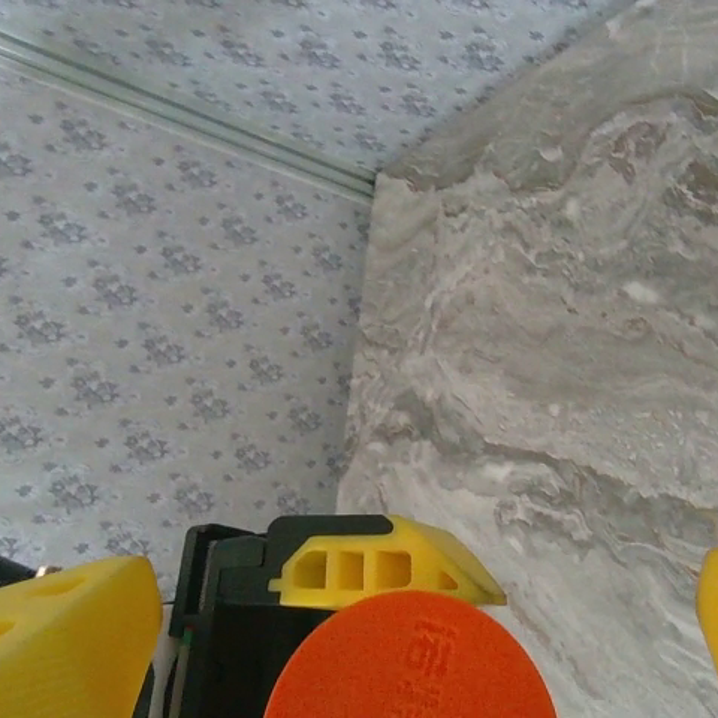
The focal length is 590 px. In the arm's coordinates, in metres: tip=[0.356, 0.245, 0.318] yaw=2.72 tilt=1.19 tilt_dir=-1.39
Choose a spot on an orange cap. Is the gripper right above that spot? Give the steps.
Orange cap: at (406, 654)
Spot straight below the gripper: right of the picture
Gap right in the picture ≈ -0.010 m
Gap up in the picture ≈ -0.011 m
Picture right, in the arm's axes = (cos(yaw), sin(yaw)) = (cos(2.72), sin(2.72)) = (-0.912, 0.409)
Picture up, in the arm's axes = (-sin(yaw), cos(yaw)) = (-0.409, -0.912)
Move = gap right · picture right + gap up · picture up = -0.010 · (-0.912, 0.409) + (-0.011) · (-0.409, -0.912) = (0.014, 0.006) m
Target = tip + move = (0.356, 0.245) + (0.014, 0.006) = (0.370, 0.251) m
Length of the move = √(0.014² + 0.006²) = 0.015 m
Lined up (within 0.02 m)? 0.015 < 0.02, so yes
